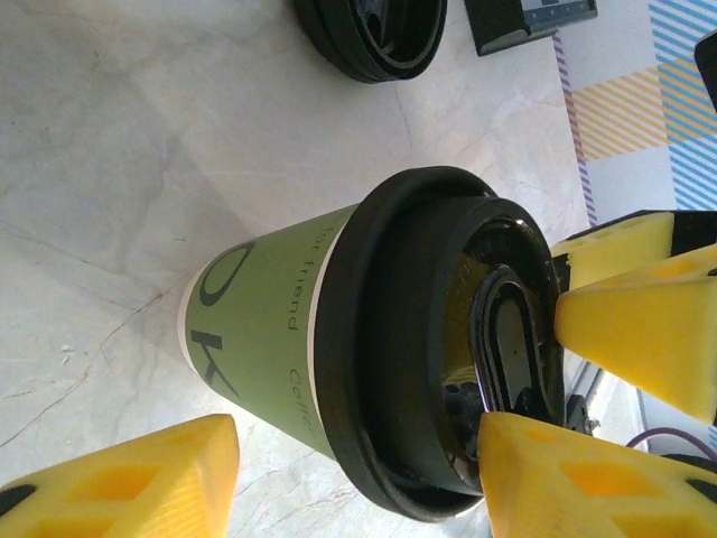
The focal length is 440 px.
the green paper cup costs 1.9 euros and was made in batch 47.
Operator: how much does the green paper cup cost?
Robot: the green paper cup costs 1.9 euros.
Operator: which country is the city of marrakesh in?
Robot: marrakesh is in morocco.
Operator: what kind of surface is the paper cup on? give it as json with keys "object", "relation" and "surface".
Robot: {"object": "paper cup", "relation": "on", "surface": "pale marble-patterned surface"}
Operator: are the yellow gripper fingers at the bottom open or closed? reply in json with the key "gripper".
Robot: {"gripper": "open"}
Operator: Is the spot at (x=335, y=318) farther from the camera than the spot at (x=257, y=289), or is it the other way around? Reply in plain English.
Robot: The spot at (x=257, y=289).
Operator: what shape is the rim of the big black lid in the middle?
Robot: the rim of the lid is round.
